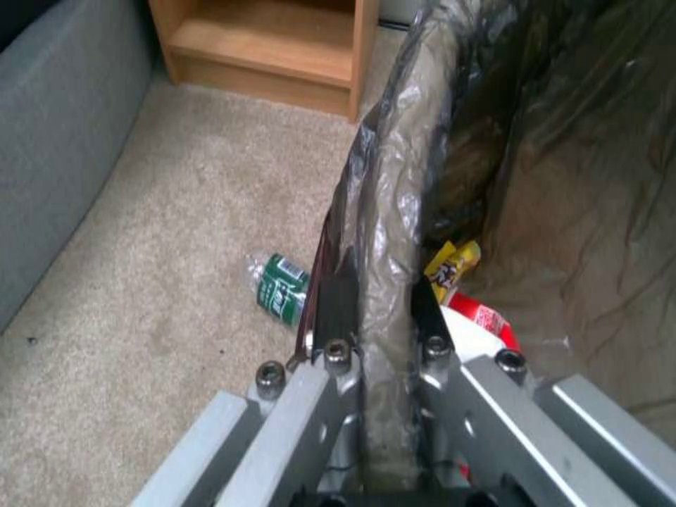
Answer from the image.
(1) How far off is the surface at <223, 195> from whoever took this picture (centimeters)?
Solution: Approx. 57.0 cm.
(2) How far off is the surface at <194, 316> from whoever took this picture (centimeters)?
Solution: Approx. 46.0 cm.
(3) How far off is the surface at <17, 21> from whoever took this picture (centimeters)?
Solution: Approx. 42.5 cm.
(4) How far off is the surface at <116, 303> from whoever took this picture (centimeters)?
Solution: Approx. 46.3 cm.
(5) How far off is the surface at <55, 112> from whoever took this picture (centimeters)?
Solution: Approx. 46.7 cm.
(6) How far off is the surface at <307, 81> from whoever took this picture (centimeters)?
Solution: Approx. 66.6 cm.
